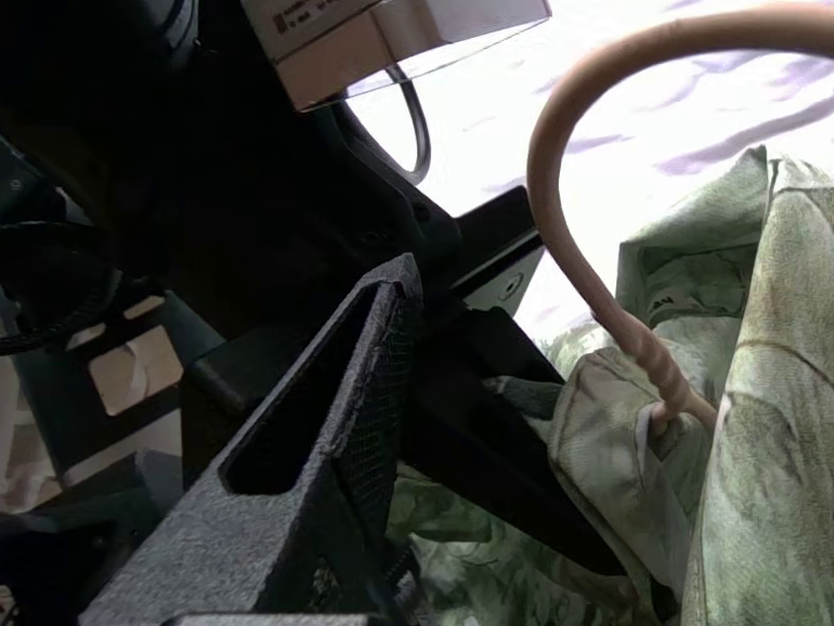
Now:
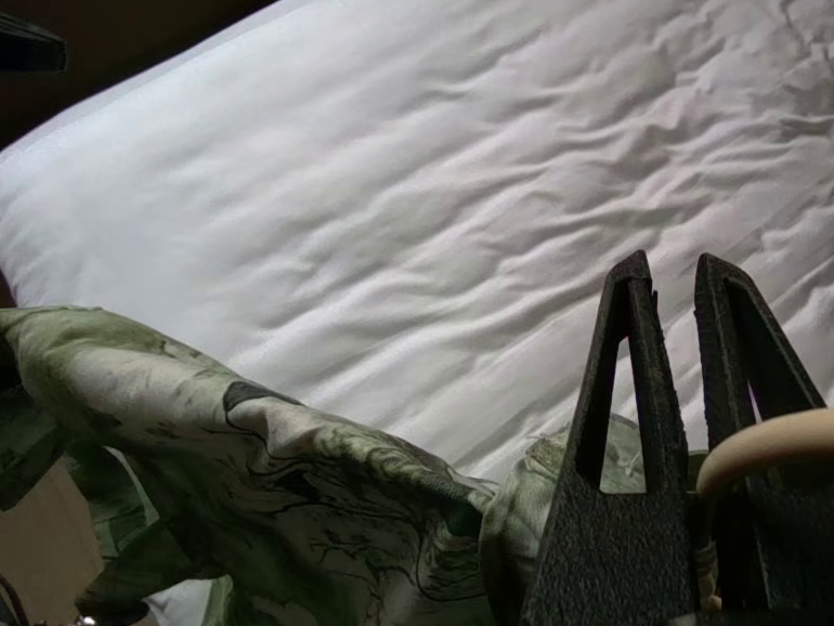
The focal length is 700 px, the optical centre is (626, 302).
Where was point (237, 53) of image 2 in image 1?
out of view
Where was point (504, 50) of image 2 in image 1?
out of view
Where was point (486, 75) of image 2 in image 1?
out of view
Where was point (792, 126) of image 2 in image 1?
out of view
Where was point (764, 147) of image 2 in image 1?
out of view
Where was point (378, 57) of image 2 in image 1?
out of view
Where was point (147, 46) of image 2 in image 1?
out of view
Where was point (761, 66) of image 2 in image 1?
out of view
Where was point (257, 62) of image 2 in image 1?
out of view
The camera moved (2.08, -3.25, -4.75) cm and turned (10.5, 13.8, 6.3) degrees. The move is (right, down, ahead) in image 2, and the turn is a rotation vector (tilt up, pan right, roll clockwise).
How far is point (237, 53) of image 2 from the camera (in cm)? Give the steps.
Same point in image 1: out of view, so can't triangulate
Estimated depth ≈ 69.6 cm
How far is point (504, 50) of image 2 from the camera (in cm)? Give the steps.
Same point in image 1: out of view, so can't triangulate
Estimated depth ≈ 70.4 cm
